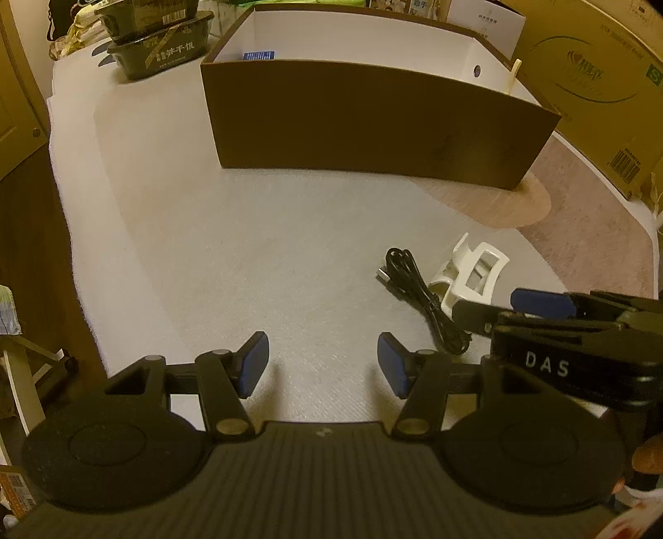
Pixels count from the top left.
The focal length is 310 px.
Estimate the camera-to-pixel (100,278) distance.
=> Somewhere near 0.230m.
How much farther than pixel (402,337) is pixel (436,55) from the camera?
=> Around 0.160m deeper.
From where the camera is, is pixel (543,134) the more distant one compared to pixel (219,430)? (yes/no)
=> Yes
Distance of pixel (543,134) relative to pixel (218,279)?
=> About 0.342m, straight-line.
